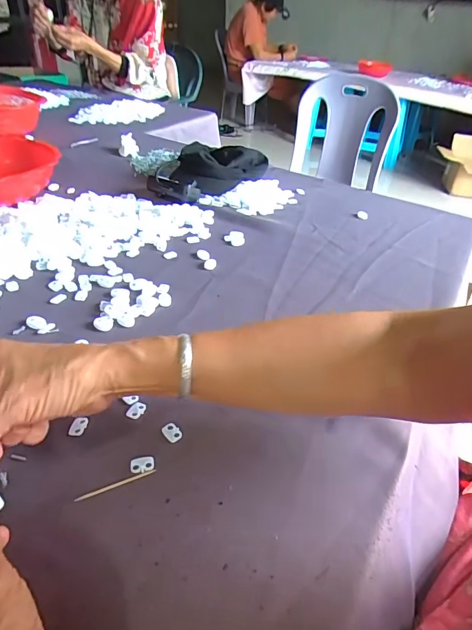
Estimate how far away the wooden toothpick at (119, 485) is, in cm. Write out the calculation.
Endpoints: (74, 501), (155, 470)
Real size ≈ 6.9 cm
Size in the image = √((155 - 74)² + (501 - 470)²) = 87 px
Focal length ≈ 400 px
Distance = focal length · real size / size in the image = 400 · 6.9 / 87 = 31.7 cm
